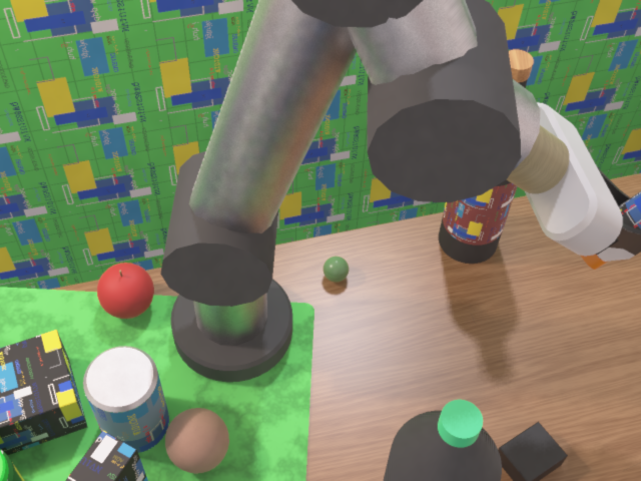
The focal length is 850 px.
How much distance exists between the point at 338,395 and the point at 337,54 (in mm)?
462

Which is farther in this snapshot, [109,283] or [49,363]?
[109,283]

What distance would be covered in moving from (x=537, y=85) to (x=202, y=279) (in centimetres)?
91.4

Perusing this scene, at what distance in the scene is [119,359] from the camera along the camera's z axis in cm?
85.1

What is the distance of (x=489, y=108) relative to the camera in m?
0.563

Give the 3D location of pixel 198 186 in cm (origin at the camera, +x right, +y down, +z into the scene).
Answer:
(-11.2, -4.9, 77.4)

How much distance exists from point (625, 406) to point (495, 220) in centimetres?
25.4

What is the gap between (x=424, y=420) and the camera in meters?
0.659

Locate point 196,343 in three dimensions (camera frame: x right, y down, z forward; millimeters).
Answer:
(-139, 116, 950)

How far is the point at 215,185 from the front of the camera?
74.6cm

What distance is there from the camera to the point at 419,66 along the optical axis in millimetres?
578

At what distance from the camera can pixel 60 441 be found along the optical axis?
91.2 cm

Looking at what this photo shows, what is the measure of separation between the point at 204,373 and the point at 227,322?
8.0cm

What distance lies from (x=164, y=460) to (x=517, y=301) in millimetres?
460

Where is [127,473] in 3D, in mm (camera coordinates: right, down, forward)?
(-168, 203, 734)

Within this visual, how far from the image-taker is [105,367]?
0.845 metres

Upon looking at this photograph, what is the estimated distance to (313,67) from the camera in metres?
0.620

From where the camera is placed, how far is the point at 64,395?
875 mm

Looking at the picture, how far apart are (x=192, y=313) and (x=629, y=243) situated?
47.8 centimetres
